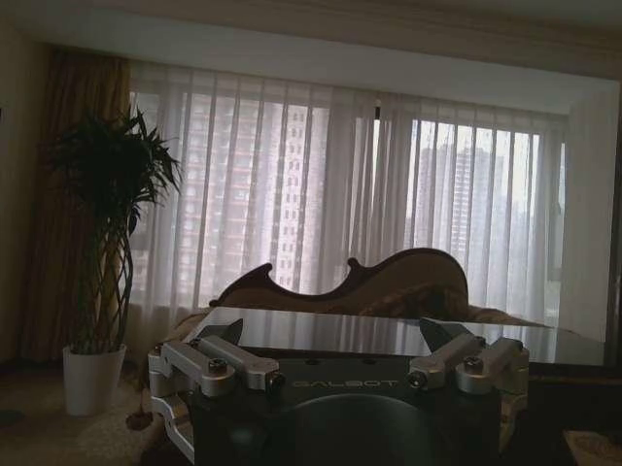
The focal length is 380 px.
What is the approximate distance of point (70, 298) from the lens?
8.831ft

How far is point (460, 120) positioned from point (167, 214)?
2531 mm

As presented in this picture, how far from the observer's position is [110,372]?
2141 millimetres

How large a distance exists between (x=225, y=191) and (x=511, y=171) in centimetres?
242.1

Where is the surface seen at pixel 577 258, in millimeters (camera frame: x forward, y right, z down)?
(2649, 1841, 151)

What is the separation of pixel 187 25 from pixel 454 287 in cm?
219.2

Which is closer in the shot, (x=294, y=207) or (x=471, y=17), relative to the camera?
(x=471, y=17)

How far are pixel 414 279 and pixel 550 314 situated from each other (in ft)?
5.536

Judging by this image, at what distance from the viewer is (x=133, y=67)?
2.932 m

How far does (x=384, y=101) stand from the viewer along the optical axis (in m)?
3.188

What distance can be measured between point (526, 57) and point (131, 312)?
3222 mm

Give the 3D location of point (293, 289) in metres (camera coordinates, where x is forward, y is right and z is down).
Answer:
(3.016, -0.158, 0.413)

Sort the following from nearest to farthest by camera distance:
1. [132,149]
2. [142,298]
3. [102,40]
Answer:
[132,149]
[102,40]
[142,298]

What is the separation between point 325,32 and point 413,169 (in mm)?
1409

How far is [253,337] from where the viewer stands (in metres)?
0.867

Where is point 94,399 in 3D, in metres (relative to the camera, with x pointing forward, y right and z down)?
(2.095, -1.206, 0.898)

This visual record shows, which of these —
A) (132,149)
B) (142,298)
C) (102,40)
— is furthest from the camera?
(142,298)

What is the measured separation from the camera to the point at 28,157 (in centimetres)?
259.9

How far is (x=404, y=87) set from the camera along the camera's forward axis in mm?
2886

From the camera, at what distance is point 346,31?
2.212 m

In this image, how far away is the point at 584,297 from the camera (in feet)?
8.422
